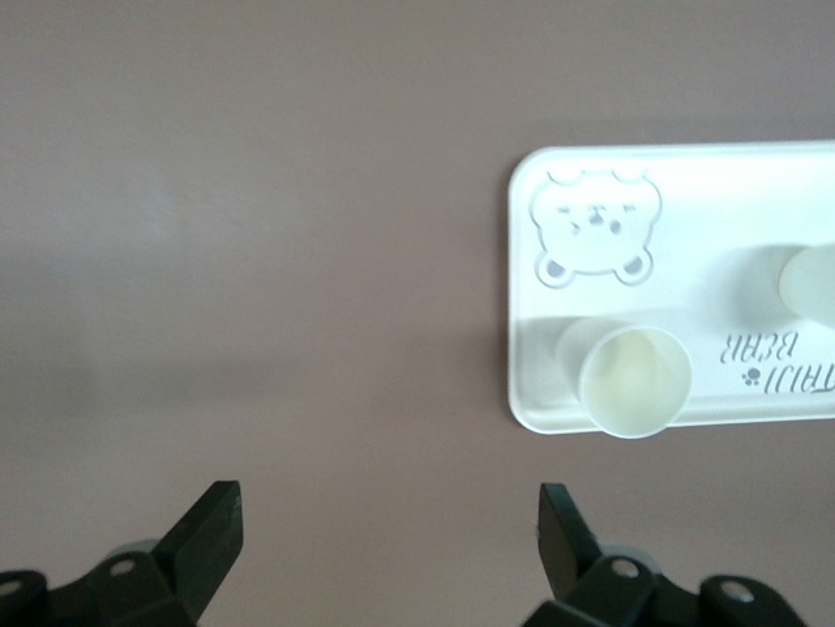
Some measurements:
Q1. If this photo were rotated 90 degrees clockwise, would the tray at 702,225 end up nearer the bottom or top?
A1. bottom

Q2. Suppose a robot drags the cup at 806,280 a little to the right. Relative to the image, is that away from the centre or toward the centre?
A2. away from the centre

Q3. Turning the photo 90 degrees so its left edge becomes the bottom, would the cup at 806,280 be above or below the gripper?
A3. above

